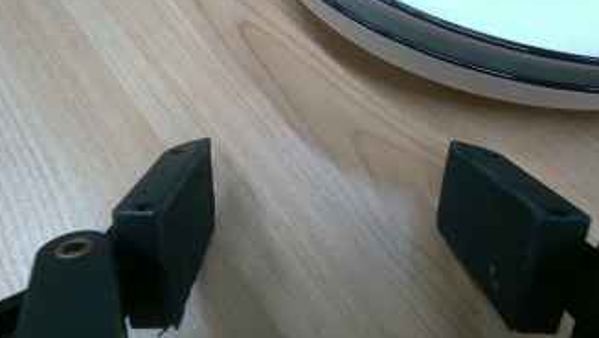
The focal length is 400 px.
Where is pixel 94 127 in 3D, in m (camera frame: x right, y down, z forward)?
(-0.062, -0.013, 0.119)

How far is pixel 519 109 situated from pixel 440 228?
1.98 inches

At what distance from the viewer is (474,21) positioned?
12.9 cm

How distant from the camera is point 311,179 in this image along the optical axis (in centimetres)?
11.3

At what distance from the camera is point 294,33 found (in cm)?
13.8

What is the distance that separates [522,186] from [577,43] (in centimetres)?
8.0

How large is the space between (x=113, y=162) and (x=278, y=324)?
65mm

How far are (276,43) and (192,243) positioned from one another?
8.3 centimetres

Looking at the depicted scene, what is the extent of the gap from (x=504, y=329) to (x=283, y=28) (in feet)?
0.36

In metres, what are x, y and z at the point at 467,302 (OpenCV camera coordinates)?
(0.040, 0.032, 0.098)

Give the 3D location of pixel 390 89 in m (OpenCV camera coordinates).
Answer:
(0.029, -0.026, 0.127)

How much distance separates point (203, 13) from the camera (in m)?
0.14

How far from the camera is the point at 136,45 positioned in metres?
0.13

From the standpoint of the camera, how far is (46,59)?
131 millimetres

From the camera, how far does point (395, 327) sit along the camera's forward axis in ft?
0.31

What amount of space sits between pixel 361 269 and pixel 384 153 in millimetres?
35

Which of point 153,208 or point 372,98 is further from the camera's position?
point 372,98

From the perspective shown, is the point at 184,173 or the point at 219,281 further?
the point at 219,281

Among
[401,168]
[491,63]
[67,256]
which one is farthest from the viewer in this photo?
[401,168]

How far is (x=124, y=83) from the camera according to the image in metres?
0.13

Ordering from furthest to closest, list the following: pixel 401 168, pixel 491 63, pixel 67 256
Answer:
pixel 401 168, pixel 491 63, pixel 67 256

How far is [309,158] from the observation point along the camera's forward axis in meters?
0.12

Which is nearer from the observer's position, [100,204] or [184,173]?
[184,173]
